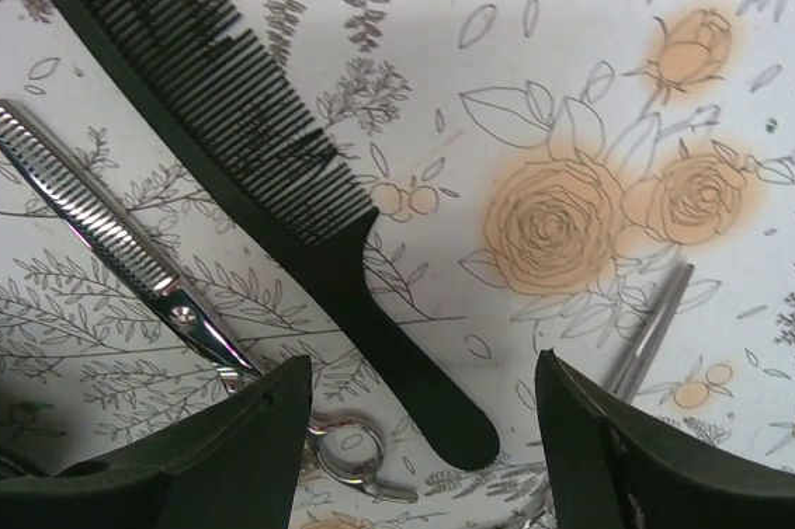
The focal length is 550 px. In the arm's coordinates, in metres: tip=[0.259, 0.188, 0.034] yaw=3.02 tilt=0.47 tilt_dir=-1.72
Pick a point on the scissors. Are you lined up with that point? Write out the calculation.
Scissors: pixel (40, 157)
Spot straight below the gripper: (423, 331)
Error right in the image ~ -0.098 m
Error up in the image ~ 0.054 m
Image right, in the arm's axes = (cos(yaw), sin(yaw)) = (cos(3.02), sin(3.02)) = (-0.993, 0.121)
Image up, in the arm's axes = (-sin(yaw), cos(yaw)) = (-0.121, -0.993)
Move = error right * image right + error up * image up = -0.098 * (-0.993, 0.121) + 0.054 * (-0.121, -0.993) = (0.091, -0.065) m
Goal = tip + move = (0.259, 0.188) + (0.091, -0.065) = (0.350, 0.123) m
Length of the move = sqrt(0.091**2 + (-0.065)**2) = 0.112 m
Lined up (within 0.02 m)? 0.112 >= 0.02, so no
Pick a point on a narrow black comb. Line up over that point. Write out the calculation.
Narrow black comb: pixel (155, 17)
Spot straight below the gripper: (423, 331)
Error right in the image ~ -0.065 m
Error up in the image ~ 0.087 m
Image right, in the arm's axes = (cos(yaw), sin(yaw)) = (cos(3.02), sin(3.02)) = (-0.993, 0.121)
Image up, in the arm's axes = (-sin(yaw), cos(yaw)) = (-0.121, -0.993)
Move = error right * image right + error up * image up = -0.065 * (-0.993, 0.121) + 0.087 * (-0.121, -0.993) = (0.054, -0.094) m
Goal = tip + move = (0.259, 0.188) + (0.054, -0.094) = (0.313, 0.094) m
Length of the move = sqrt(0.054**2 + (-0.094)**2) = 0.108 m
Lined up before the move (within 0.02 m)? 0.108 >= 0.02, so no
